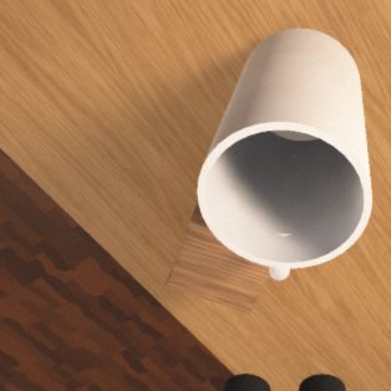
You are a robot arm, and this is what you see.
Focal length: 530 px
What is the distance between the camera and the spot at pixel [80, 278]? 1.351 metres
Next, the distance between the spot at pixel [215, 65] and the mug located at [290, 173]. 0.073 metres
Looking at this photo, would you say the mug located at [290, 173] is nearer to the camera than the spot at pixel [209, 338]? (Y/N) Y
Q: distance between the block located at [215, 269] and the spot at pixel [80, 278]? 1.093 metres
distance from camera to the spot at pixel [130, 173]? 0.344 metres
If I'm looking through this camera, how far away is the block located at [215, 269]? 0.303 metres
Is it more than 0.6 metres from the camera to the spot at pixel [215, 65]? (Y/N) N
